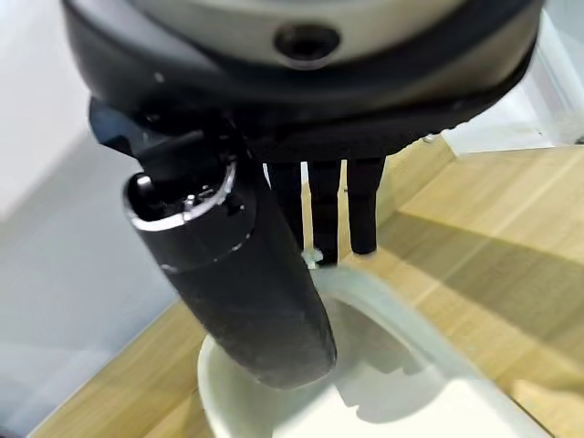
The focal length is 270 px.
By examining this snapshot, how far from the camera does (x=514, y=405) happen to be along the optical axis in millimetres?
92

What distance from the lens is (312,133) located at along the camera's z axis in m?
0.057

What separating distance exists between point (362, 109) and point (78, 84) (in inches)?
10.73

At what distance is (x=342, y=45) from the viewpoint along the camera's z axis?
0.141 ft

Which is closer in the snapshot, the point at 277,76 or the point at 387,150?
the point at 277,76

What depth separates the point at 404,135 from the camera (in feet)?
0.202

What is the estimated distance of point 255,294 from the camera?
6.4cm

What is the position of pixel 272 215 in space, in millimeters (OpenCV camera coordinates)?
(-4, -2, 60)

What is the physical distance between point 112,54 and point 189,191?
0.025 m

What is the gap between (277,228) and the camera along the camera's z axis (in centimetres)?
6.2

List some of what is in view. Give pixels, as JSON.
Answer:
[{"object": "slipper", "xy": [383, 384]}]

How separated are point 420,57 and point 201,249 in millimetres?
51

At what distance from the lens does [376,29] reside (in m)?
0.041

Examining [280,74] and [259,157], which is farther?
[259,157]

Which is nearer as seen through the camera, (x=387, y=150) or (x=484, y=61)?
(x=484, y=61)

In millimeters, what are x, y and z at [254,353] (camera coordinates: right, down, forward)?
(-11, 36, 78)

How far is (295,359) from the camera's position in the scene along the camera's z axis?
86 mm

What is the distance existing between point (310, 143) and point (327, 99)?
0.044ft
